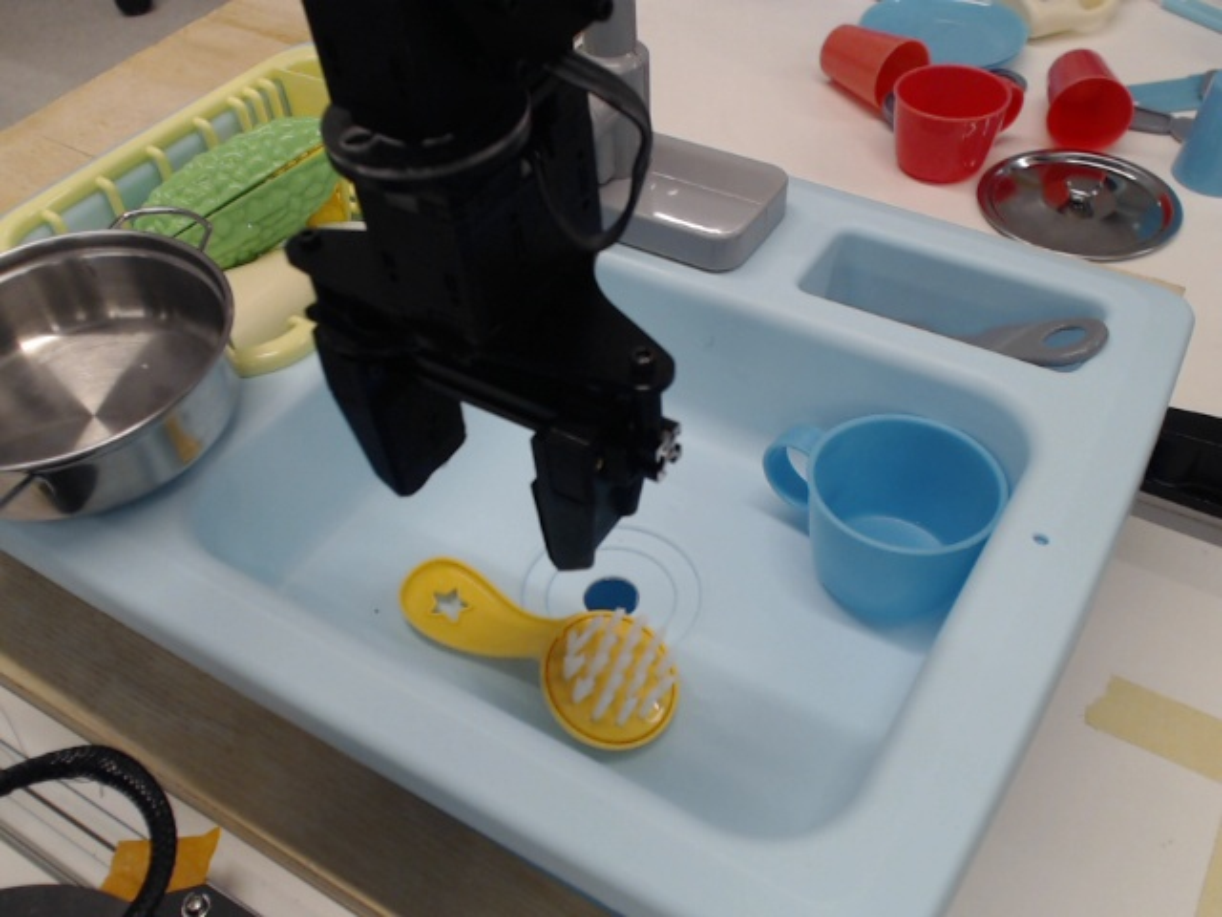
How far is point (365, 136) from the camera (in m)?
0.21
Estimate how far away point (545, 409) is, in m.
0.25
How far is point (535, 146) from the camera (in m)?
0.23
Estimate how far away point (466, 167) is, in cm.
20.8
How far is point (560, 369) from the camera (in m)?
0.23
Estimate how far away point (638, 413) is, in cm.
23.7
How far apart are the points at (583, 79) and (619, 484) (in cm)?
9.4
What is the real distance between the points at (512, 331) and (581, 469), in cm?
3.2
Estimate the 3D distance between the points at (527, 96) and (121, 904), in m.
0.20
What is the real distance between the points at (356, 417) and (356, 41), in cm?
10.5
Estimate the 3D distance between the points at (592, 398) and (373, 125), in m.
0.07
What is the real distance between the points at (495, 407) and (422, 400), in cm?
3.7
